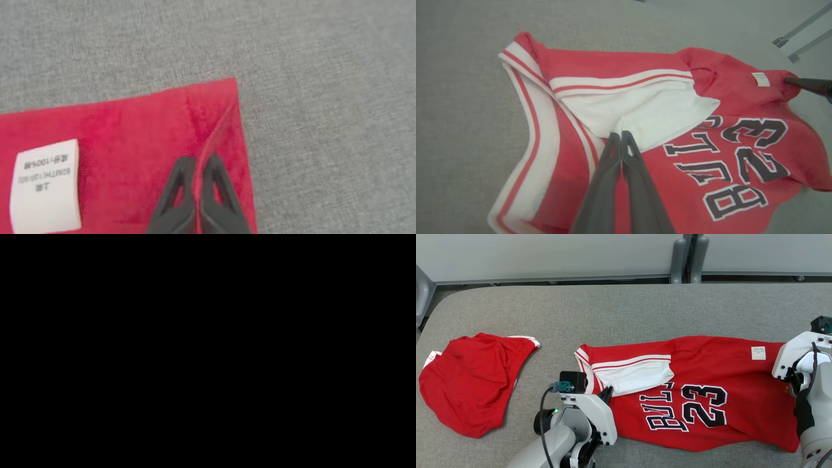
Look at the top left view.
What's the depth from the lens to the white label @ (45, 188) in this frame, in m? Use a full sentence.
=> The white label @ (45, 188) has a depth from the camera of 0.106 metres.
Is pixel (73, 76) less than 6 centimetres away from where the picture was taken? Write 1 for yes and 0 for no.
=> 0
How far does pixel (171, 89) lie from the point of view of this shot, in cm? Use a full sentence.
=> Along the camera's viewing axis, pixel (171, 89) is 13.0 centimetres out.
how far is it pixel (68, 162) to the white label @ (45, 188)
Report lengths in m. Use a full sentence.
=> In the real scene, pixel (68, 162) and the white label @ (45, 188) are separated by 0.011 metres, point to point.
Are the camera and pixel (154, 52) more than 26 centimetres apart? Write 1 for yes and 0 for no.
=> 0
